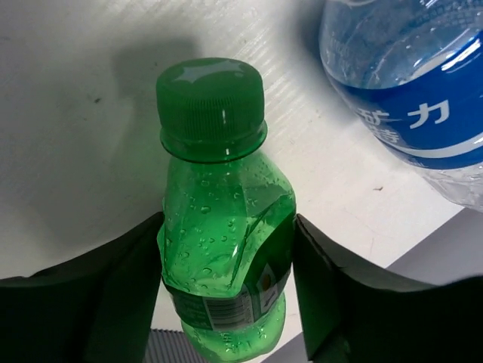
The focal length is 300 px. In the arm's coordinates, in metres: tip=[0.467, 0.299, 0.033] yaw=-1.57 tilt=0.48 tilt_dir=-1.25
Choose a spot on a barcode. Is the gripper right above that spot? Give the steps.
Barcode: at (229, 314)
Spot straight below the gripper: (229, 218)
Error right in the picture ≈ -0.020 m
Error up in the picture ≈ 0.003 m
Picture right, in the arm's axes = (cos(yaw), sin(yaw)) = (cos(-1.57), sin(-1.57)) = (0.001, -1.000)
Picture up, in the arm's axes = (-sin(yaw), cos(yaw)) = (1.000, 0.001)
Move = error right × picture right + error up × picture up = -0.020 × (0.001, -1.000) + 0.003 × (1.000, 0.001) = (0.003, 0.020) m
New position = tip + move = (0.467, 0.299) + (0.003, 0.020) = (0.470, 0.319) m
Distance to move = √(0.003² + 0.020²) = 0.02022 m
Lined up (within 0.02 m)? 0.02022 ≥ 0.02, so no
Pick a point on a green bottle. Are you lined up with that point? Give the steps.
Green bottle: at (225, 238)
Spot straight below the gripper: (229, 218)
Error right in the picture ≈ -0.016 m
Error up in the picture ≈ 0.034 m, after correcting for the viewing angle (in raw pixels, the point is below the landing spot)
Picture right, in the arm's axes = (cos(yaw), sin(yaw)) = (cos(-1.57), sin(-1.57)) = (0.001, -1.000)
Picture up, in the arm's axes = (-sin(yaw), cos(yaw)) = (1.000, 0.001)
Move = error right × picture right + error up × picture up = -0.016 × (0.001, -1.000) + 0.034 × (1.000, 0.001) = (0.034, 0.016) m
New position = tip + move = (0.467, 0.299) + (0.034, 0.016) = (0.501, 0.315) m
Distance to move = √(0.034² + 0.016²) = 0.038 m
Lined up (within 0.02 m)? 0.038 ≥ 0.02, so no
